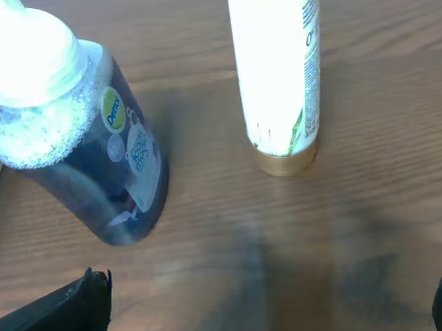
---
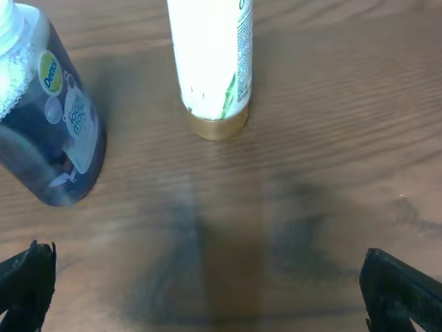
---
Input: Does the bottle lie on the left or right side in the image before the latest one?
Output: left
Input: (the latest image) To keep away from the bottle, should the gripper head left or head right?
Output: right
